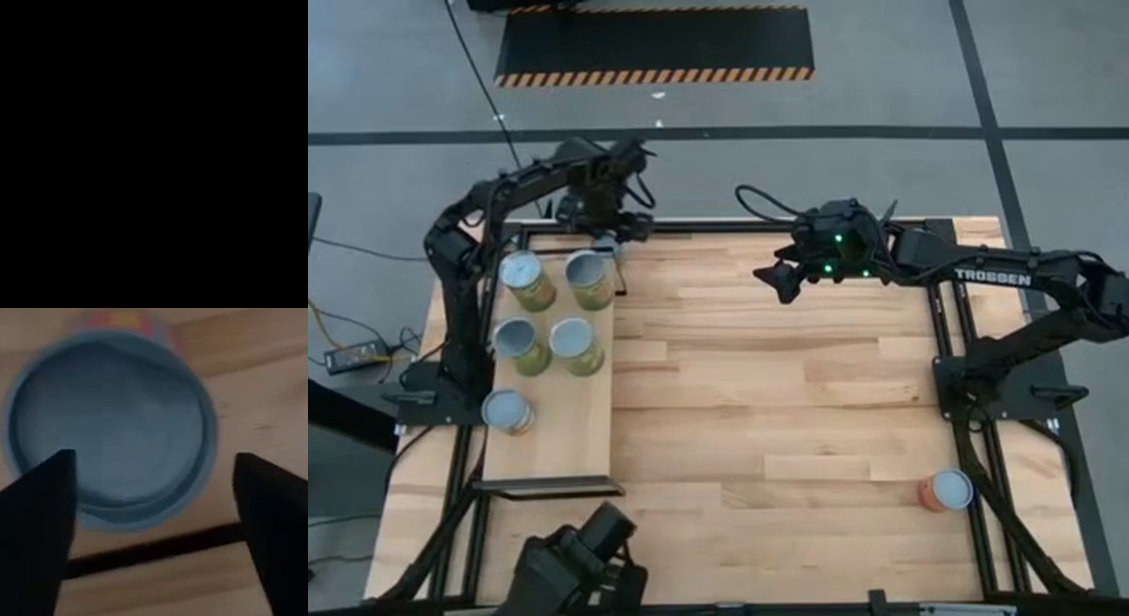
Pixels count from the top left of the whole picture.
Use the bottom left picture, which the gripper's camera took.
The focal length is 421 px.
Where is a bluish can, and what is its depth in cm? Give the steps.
Location: (109, 432)
Opposite edges: (44, 351), (182, 507)
Size in the image = √((182 - 44)² + (507 - 351)²) = 208 px
True size ≈ 6.8 cm
Depth = focal length × true size / size in the image = 421 × 6.8 / 208 = 13.8 cm
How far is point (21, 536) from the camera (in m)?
0.06
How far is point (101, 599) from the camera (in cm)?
21.5
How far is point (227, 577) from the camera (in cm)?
20.8
